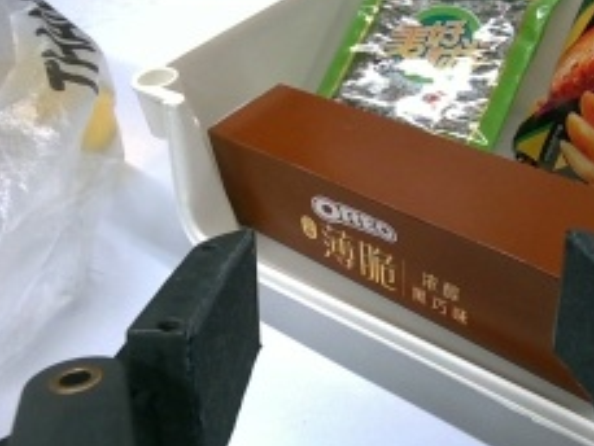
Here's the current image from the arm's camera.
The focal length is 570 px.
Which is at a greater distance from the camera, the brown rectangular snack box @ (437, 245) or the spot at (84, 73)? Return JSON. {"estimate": "spot at (84, 73)"}
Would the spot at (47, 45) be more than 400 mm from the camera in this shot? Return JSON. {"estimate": false}
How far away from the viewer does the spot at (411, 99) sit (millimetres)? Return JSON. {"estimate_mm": 281}
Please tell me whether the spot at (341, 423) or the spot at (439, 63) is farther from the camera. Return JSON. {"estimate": "spot at (439, 63)"}
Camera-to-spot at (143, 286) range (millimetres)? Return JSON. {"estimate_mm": 261}
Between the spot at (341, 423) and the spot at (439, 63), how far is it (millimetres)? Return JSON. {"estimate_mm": 184}
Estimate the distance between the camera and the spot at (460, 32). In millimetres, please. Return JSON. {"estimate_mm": 283}
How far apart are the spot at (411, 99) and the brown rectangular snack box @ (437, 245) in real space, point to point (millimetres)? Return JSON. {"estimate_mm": 116}
